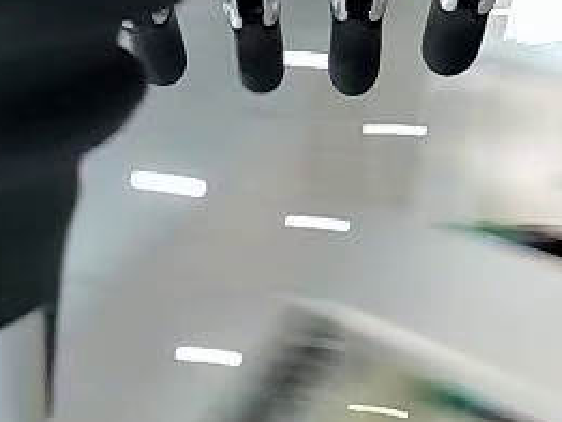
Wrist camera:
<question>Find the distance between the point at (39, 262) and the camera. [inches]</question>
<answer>2.9in</answer>
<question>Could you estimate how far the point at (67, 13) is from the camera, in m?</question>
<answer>0.057m</answer>
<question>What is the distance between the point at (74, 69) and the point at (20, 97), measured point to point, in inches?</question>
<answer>0.2in</answer>
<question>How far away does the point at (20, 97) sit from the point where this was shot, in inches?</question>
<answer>2.3in</answer>
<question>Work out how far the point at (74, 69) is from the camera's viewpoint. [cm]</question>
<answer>6.1cm</answer>
